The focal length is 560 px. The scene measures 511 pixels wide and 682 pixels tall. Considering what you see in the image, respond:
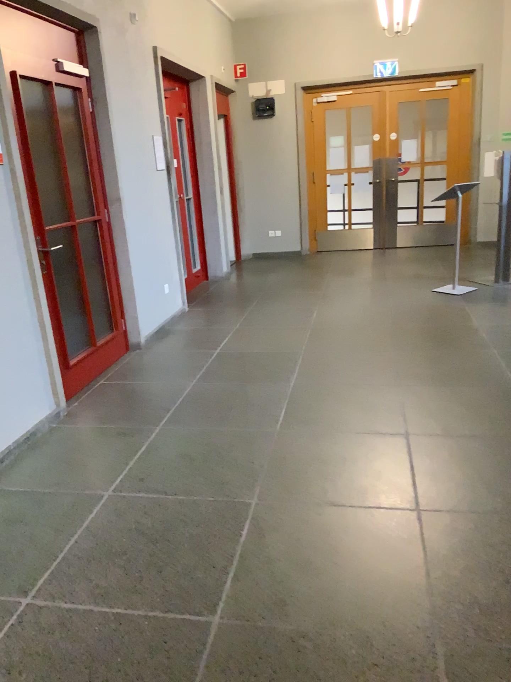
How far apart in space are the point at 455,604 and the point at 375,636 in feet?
1.00

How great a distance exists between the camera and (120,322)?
176 inches

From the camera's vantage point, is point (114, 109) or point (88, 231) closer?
point (88, 231)

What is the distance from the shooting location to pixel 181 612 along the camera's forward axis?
6.14ft

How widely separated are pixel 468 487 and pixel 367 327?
7.94 feet

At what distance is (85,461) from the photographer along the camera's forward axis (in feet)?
9.53

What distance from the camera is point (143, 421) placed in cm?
334

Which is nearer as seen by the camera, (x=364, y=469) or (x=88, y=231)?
(x=364, y=469)

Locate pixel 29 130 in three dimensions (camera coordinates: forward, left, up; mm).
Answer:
(3184, 1269, 1143)

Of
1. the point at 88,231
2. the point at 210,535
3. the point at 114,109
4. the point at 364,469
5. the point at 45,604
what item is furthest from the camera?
the point at 114,109

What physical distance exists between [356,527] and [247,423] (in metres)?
1.09

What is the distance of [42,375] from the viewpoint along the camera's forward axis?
3.26m

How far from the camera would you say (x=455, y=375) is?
3.67m

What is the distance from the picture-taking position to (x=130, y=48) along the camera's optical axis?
15.0ft

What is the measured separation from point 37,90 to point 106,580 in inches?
107

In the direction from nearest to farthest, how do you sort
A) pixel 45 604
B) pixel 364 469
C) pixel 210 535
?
pixel 45 604 < pixel 210 535 < pixel 364 469

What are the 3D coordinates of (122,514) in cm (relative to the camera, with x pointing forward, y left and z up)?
(244, 57, -78)

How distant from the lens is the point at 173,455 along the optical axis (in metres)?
2.90

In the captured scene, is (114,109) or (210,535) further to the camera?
(114,109)

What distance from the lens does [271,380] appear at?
12.5 feet

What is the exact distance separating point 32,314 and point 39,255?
0.34 m

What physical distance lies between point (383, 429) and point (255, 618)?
4.78 feet

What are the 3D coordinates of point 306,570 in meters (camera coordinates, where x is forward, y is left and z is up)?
(2.03, -0.19, -0.85)
